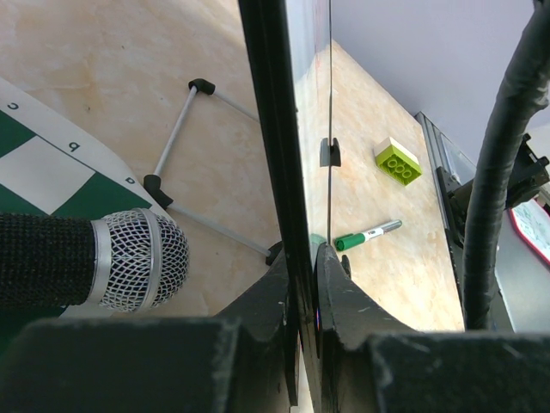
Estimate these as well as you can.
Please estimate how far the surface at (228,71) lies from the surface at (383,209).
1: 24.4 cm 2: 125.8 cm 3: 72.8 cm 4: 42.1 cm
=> 1: 24.4 cm
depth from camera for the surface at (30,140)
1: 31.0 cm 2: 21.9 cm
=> 2: 21.9 cm
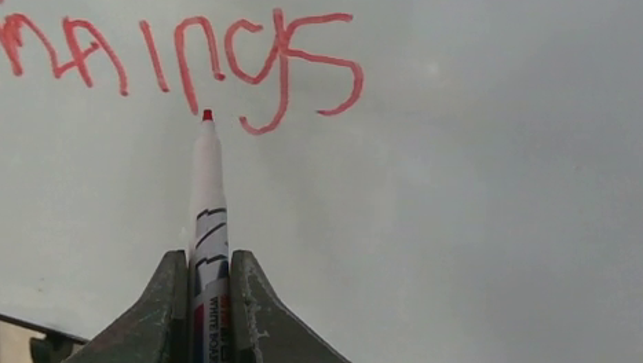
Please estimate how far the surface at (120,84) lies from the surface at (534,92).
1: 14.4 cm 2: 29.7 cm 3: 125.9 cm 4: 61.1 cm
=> 1: 14.4 cm
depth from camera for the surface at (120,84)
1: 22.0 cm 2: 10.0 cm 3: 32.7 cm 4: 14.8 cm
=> 1: 22.0 cm
